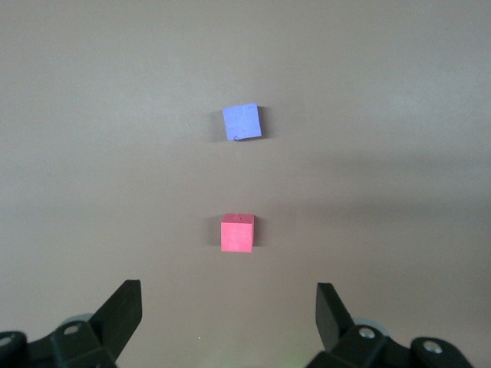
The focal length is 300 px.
how wide would u say the pinkish-red block near (237, 234) is
1: 1.3 inches 2: 0.6 inches 3: 2.6 inches
Answer: 3: 2.6 inches
Can you tell how far the purple-blue block near (242, 122) is from the camera?
1: 21.0 inches 2: 35.0 inches
Answer: 1: 21.0 inches
What depth would a depth sensor at the camera report for the pinkish-red block near (237, 234)?
1: 8.2 inches 2: 22.7 inches 3: 13.6 inches
Answer: 2: 22.7 inches
Tell me how far it is between the purple-blue block near (242, 122) and the pinkish-red block near (237, 234).
1: 8.3 inches 2: 16.6 inches 3: 4.2 inches 4: 32.9 inches
Answer: 1: 8.3 inches
